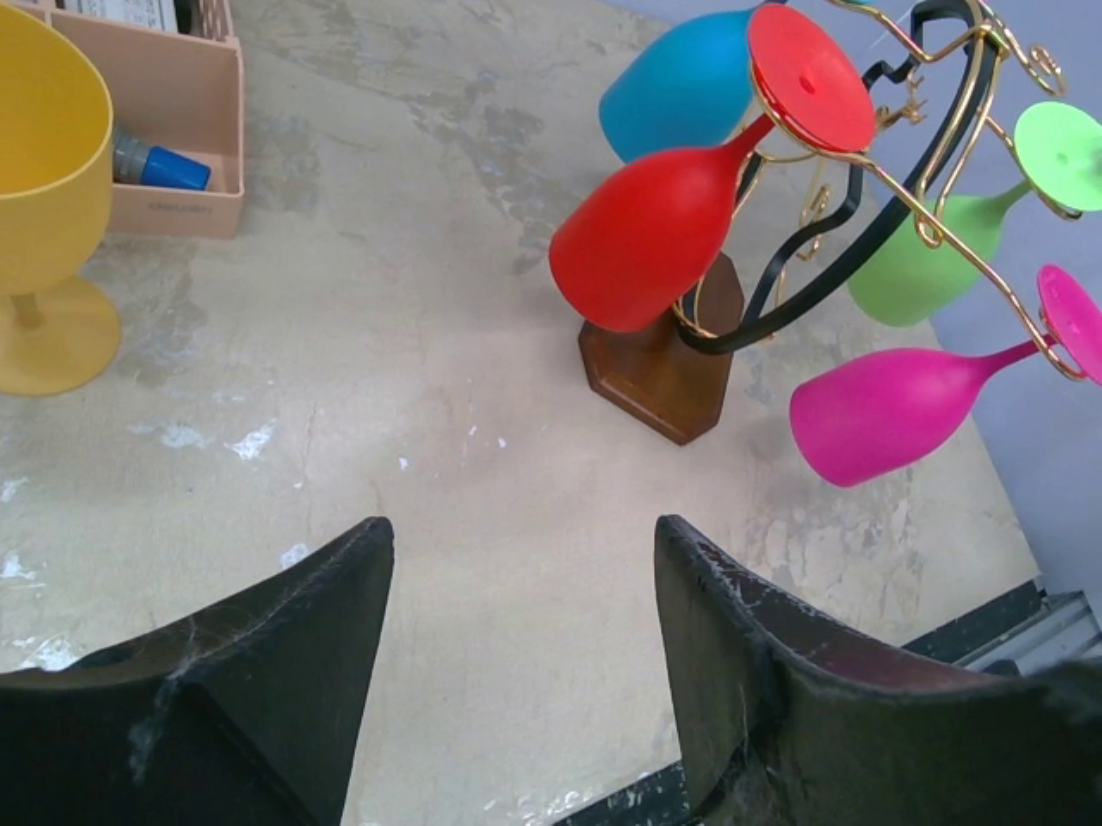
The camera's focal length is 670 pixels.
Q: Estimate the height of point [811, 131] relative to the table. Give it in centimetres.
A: It's 26.3 centimetres up.
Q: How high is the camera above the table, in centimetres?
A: The camera is at 39.0 centimetres.
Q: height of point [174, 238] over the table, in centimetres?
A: Its height is 0.0 centimetres.
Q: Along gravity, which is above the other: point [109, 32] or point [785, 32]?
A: It's point [785, 32].
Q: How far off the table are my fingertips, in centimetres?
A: The tips are 25.9 centimetres up.
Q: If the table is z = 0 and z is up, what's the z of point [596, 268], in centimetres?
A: Its height is 13.1 centimetres.
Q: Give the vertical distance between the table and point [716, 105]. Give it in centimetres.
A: Its height is 17.3 centimetres.
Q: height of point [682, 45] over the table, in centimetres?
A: It's 18.1 centimetres up.
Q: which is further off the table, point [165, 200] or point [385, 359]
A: It's point [165, 200].
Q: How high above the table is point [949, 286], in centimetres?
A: Its height is 17.9 centimetres.
